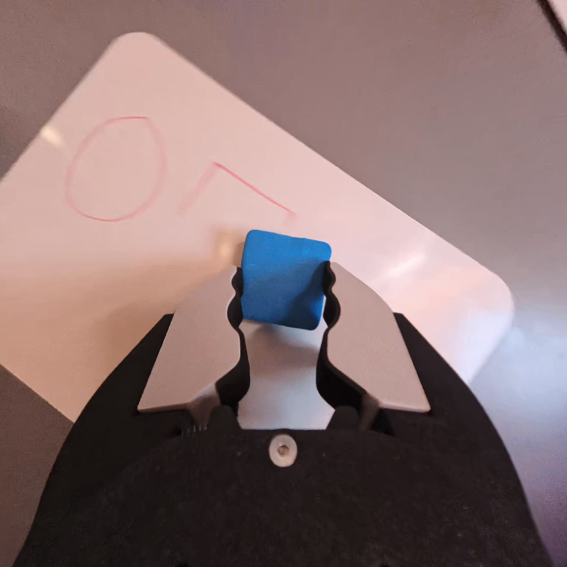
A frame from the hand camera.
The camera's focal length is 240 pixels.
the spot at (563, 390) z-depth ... 14.6 cm
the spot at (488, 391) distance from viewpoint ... 14.7 cm
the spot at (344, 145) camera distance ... 15.8 cm
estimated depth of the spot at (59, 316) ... 15.4 cm
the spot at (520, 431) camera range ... 14.5 cm
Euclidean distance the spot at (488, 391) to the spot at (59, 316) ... 27.4 cm
